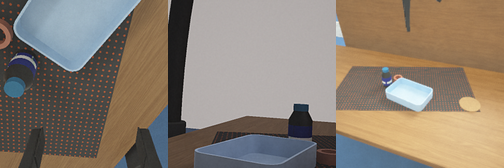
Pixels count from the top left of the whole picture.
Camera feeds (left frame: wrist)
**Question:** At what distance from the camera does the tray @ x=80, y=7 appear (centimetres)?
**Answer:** 40.3 cm

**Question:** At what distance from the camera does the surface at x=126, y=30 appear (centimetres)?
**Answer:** 42.8 cm

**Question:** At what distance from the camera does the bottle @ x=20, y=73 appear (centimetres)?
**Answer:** 38.0 cm

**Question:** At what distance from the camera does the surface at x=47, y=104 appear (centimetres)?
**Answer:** 50.9 cm

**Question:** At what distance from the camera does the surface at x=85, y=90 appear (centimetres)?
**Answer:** 49.3 cm

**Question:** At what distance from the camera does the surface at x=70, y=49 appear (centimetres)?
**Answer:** 44.2 cm

